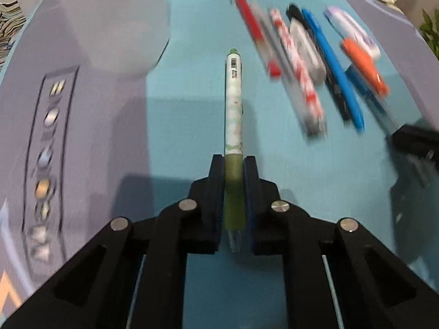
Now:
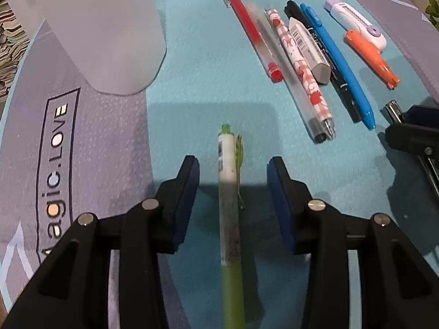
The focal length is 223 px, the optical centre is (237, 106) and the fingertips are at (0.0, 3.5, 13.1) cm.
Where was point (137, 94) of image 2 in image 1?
[138, 78]
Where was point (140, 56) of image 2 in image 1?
[146, 42]
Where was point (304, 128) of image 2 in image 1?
[298, 126]
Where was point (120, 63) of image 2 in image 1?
[126, 47]
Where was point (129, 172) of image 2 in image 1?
[125, 156]
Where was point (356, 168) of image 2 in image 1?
[346, 168]
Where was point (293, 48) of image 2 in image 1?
[293, 49]
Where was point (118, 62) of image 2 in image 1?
[124, 45]
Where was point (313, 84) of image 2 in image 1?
[310, 85]
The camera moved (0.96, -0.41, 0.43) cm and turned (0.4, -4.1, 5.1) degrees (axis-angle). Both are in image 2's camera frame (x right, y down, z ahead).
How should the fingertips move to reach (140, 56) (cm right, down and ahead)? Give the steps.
Same point in image 1: (146, 42)
Lens distortion: large, but it has little effect on this depth
With the camera's turn undone = (146, 42) rotated by (-0.4, 4.1, -5.1) degrees = (159, 53)
Disparity in x = 159 - 140 = 19 px
Pixels from centre = 159 - 237 = -78 px
Depth = (focal length * move right - pixels from centre * move ahead) / disparity = (223 * 0.96 - (-78) * 0.43) / 19 = (214.08 - (-33.54)) / 19 = 247.62 / 19 = 13.0 cm
Right of the camera ≈ -6.2 cm
Down from the camera ≈ -3.2 cm
Offset = (right, down, depth) - fingertips = (-6.2, -3.2, 13.0) - (0.0, 3.5, 13.1) = (-6.2, -6.7, -0.1) cm
Is that point where the fingertips would close? no
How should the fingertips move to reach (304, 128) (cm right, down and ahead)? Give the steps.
Same point in image 1: (298, 126)
Lens distortion: small
With the camera's turn undone = (298, 126) rotated by (-0.4, 4.1, -5.1) degrees = (317, 122)
Disparity in x = 317 - 304 = 13 px
Pixels from centre = 317 - 237 = 80 px
Depth = (focal length * move right - pixels from centre * move ahead) / disparity = (223 * 0.96 - 80 * 0.43) / 13 = (214.08 - 34.4) / 13 = 179.68 / 13 = 13.8 cm
Right of the camera ≈ 4.3 cm
Down from the camera ≈ 1.4 cm
Offset = (right, down, depth) - fingertips = (4.3, 1.4, 13.8) - (0.0, 3.5, 13.1) = (4.3, -2.1, 0.7) cm
Is that point where the fingertips would close? no
